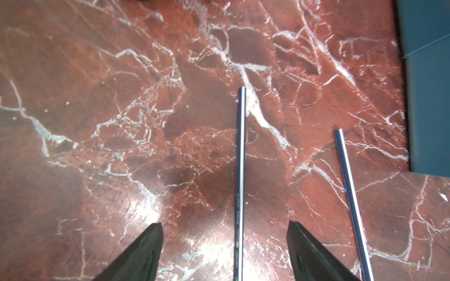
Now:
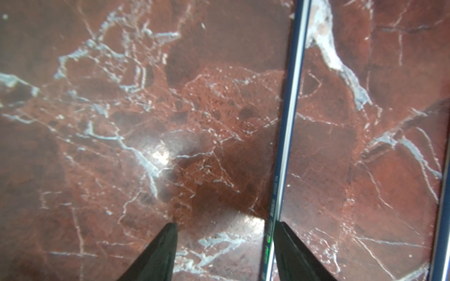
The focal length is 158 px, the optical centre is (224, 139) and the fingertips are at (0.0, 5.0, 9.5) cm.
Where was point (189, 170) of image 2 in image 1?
[176, 195]
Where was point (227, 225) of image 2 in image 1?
[205, 239]
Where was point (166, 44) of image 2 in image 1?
[165, 116]
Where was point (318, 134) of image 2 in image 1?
[261, 166]
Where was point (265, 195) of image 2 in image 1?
[231, 212]
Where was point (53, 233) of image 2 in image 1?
[61, 258]
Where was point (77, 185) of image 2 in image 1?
[91, 212]
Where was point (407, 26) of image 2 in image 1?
[299, 104]
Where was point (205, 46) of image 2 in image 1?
[188, 117]
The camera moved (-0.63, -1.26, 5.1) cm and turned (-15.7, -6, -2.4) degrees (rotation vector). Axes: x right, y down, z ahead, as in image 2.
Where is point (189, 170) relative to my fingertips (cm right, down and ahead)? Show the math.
In image 1: (176, 195)
Lens distortion: small, but non-square pixels can throw off triangulation
Depth ≈ 9.4 cm
Right of the camera ≈ -2.1 cm
Down from the camera ≈ 1.7 cm
From the fingertips = (right, down, depth) - fingertips = (-2.1, 1.7, 9.4) - (0.0, 5.0, 9.5) = (-2.1, -3.3, -0.1) cm
Between the fingers? no
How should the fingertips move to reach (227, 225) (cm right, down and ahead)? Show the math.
In image 1: (205, 239)
Lens distortion: small
Without the rotation = (205, 239) rotated by (15.7, 6, 2.4) degrees = (220, 185)
Disparity in y = 185 - 225 = -40 px
Pixels from centre = 185 - 139 = 46 px
Depth = (focal length * move down - pixels from centre * move ahead) / disparity = (158 * (-1.26) - 46 * 5.1) / (-40) = (-199.08 - 234.6) / (-40) = -433.68 / (-40) = 10.8 cm
Right of the camera ≈ 0.2 cm
Down from the camera ≈ 5.5 cm
From the fingertips = (right, down, depth) - fingertips = (0.2, 5.5, 10.8) - (0.0, 5.0, 9.5) = (0.2, 0.5, 1.3) cm
Between the fingers? maybe
